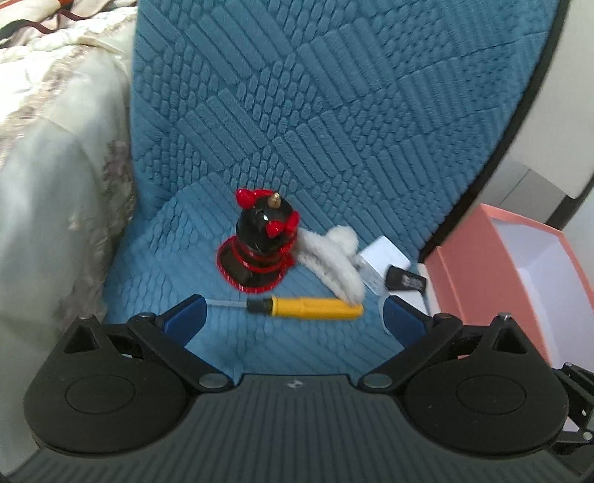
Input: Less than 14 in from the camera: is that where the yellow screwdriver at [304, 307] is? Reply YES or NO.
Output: YES
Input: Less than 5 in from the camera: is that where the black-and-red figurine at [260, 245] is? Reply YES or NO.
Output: NO
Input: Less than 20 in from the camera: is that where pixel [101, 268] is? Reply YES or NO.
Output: YES
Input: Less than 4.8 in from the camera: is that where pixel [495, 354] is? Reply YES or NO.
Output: YES
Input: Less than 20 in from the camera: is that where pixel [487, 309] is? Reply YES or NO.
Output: YES
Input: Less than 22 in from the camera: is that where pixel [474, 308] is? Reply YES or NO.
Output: YES
